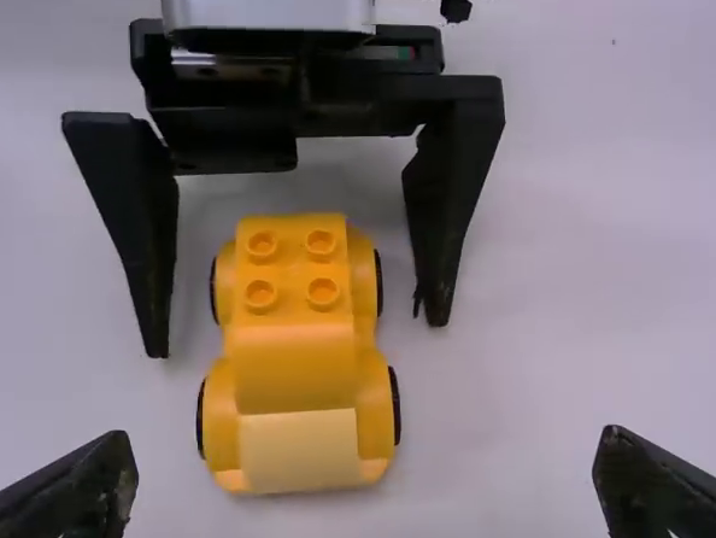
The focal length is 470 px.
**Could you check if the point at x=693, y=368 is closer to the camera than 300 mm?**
Yes.

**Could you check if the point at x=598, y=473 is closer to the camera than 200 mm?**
Yes.

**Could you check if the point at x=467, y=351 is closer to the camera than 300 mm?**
Yes.

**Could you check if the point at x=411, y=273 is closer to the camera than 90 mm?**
No.

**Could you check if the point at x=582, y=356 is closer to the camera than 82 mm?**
No.

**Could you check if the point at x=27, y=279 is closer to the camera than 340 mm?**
Yes.

